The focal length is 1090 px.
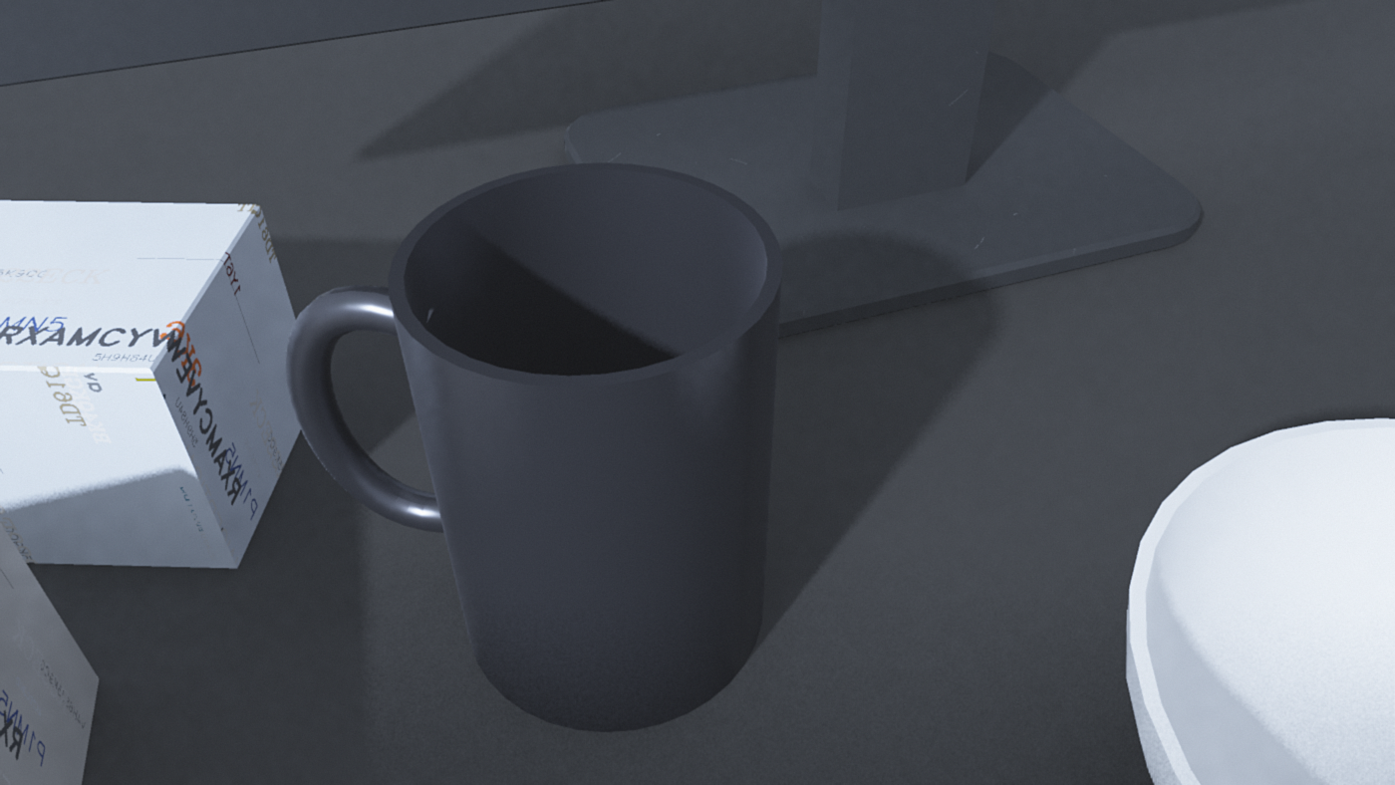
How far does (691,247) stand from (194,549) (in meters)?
0.157

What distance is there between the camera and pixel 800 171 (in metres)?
0.435

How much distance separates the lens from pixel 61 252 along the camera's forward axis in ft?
0.936

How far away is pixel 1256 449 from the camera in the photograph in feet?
0.816

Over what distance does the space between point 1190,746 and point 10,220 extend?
325mm

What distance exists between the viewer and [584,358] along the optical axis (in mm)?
277

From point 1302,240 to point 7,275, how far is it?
1.409ft

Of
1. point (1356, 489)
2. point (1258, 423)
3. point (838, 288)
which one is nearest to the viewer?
point (1356, 489)

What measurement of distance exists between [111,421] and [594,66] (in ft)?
1.092

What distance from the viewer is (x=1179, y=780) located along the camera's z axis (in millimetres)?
188

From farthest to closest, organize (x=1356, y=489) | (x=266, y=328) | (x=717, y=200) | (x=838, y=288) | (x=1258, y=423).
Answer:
1. (x=838, y=288)
2. (x=1258, y=423)
3. (x=266, y=328)
4. (x=1356, y=489)
5. (x=717, y=200)

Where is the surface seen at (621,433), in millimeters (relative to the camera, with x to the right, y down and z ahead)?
(-14, 7, 195)

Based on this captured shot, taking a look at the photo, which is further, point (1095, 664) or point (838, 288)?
point (838, 288)

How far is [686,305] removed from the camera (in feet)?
0.854

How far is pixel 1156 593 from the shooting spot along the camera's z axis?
23.7cm

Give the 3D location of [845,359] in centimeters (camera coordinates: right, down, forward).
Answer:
(4.9, -1.1, 36.2)

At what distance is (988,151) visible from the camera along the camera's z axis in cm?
44.7

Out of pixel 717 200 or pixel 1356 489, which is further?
pixel 1356 489

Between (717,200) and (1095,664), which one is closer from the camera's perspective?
(717,200)

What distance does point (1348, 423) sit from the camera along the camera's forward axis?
0.255 m

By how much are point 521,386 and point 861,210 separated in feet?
0.829

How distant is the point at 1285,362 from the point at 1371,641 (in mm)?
123

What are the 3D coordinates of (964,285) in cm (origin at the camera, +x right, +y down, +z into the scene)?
(9.4, -3.8, 38.2)
